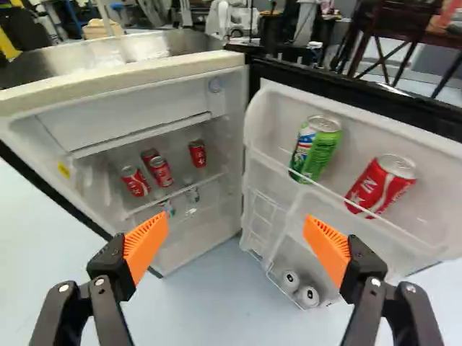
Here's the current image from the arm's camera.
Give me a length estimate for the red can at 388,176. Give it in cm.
approximately 8.7 centimetres
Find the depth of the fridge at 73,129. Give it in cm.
approximately 33.2 centimetres
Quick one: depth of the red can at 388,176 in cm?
approximately 22.9 centimetres
